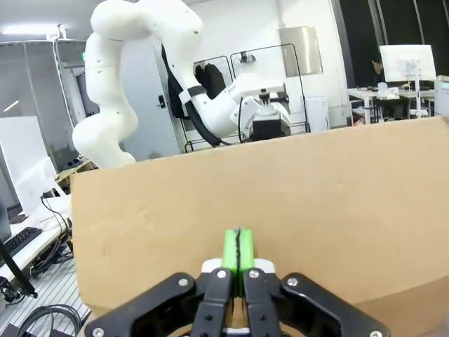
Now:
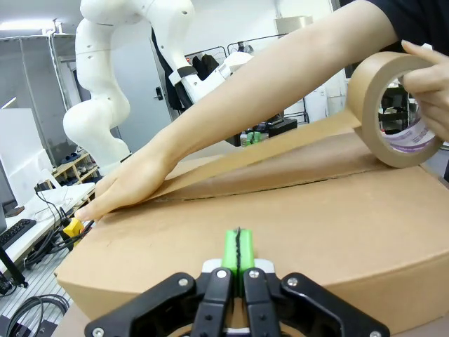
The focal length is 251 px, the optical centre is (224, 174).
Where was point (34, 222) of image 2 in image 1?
[40, 230]
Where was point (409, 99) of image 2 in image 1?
[410, 110]
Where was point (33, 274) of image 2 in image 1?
[40, 283]
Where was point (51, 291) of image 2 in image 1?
[59, 300]
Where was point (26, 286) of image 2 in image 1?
[35, 296]
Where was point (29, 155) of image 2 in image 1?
[34, 164]
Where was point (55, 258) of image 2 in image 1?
[61, 268]
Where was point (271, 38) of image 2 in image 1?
[273, 48]
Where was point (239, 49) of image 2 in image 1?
[242, 59]
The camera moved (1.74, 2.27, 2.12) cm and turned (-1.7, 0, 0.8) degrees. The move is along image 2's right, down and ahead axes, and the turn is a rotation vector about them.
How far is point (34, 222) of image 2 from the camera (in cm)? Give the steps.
Match in image 1: (40, 230)
Lens distortion: too large to triangulate
Estimated depth ≈ 75.6 cm
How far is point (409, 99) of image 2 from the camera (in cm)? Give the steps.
Match in image 1: (410, 110)
Lens distortion: too large to triangulate
Estimated depth ≈ 208.6 cm
